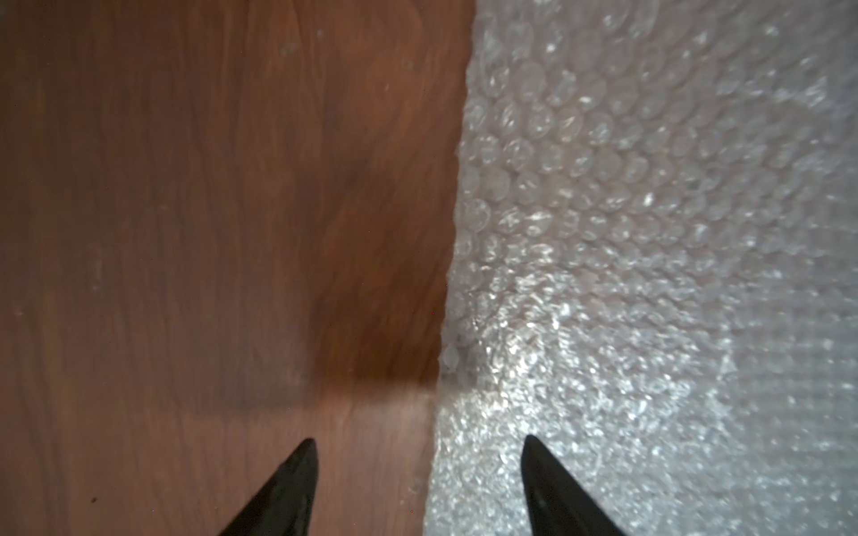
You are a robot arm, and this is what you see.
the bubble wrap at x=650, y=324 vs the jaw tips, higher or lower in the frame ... higher
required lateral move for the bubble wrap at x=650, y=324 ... right
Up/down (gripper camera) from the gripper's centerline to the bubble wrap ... up
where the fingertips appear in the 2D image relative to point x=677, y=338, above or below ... below
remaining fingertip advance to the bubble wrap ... 0.028m
